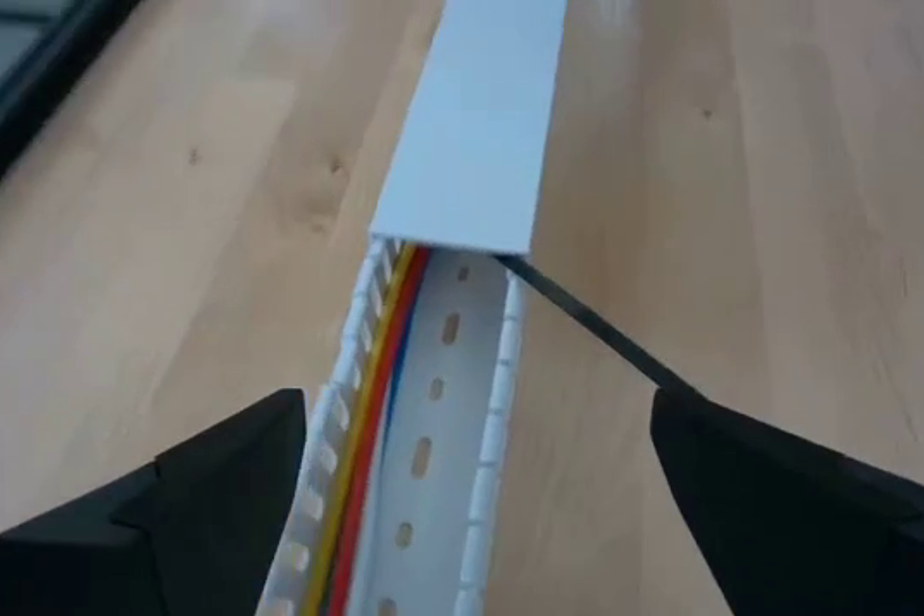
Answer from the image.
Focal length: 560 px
How far ahead of the fingertips, in the direction they point, is the flat white cover at (474, 119)? No need to be exact. Write numbers in words.
Answer:
ten centimetres
sideways move needed to align with the long white slotted plastic duct at (433, 414)? No need to be exact. Write numbers in words.
Answer:
one centimetre left
Give the along-axis distance from the fingertip plane to the long white slotted plastic duct at (433, 414). No need to be exact. Write numbers in words.
Answer:
seven centimetres
